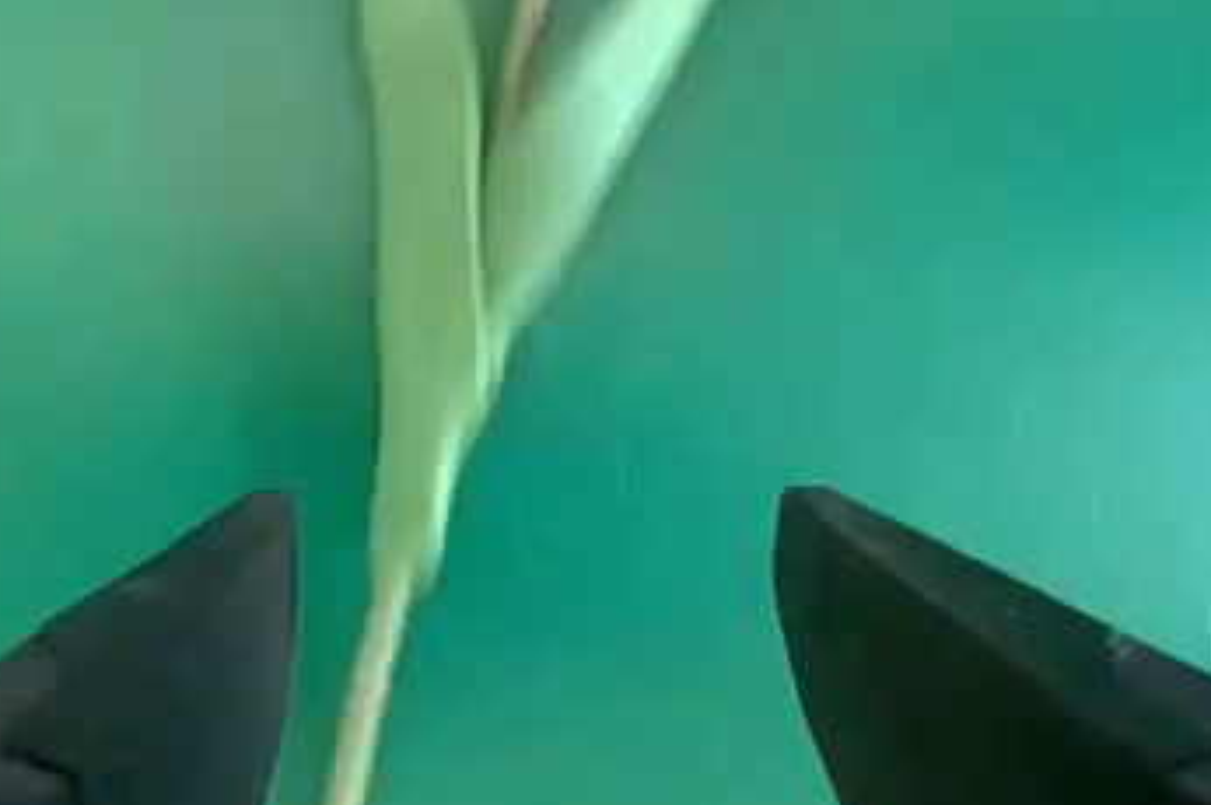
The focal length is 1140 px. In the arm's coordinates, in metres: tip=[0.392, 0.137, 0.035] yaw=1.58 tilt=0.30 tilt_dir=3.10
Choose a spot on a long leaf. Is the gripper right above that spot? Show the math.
Long leaf: at (554, 166)
Spot straight below the gripper: (518, 455)
Gap right in the picture ≈ 0.003 m
Gap up in the picture ≈ 0.038 m
Picture right, in the arm's axes = (cos(yaw), sin(yaw)) = (cos(1.58), sin(1.58)) = (-0.009, 1.000)
Picture up, in the arm's axes = (-sin(yaw), cos(yaw)) = (-1.000, -0.009)
Move = gap right × picture right + gap up × picture up = 0.003 × (-0.009, 1.000) + 0.038 × (-1.000, -0.009) = (-0.038, 0.003) m
New position = tip + move = (0.392, 0.137) + (-0.038, 0.003) = (0.354, 0.140) m
Length of the move = √((-0.038)² + 0.003²) = 0.038 m
Lined up (within 0.02 m)? 0.038 ≥ 0.02, so no
